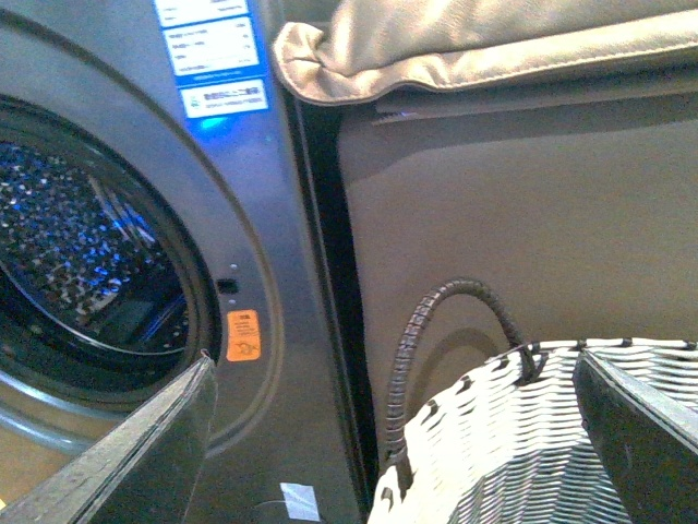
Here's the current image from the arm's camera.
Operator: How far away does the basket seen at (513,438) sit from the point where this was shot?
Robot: 37.0 cm
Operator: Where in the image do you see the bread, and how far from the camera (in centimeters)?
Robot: not in view
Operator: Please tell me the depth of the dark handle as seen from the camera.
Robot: 28.8 cm
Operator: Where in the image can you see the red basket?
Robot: not visible
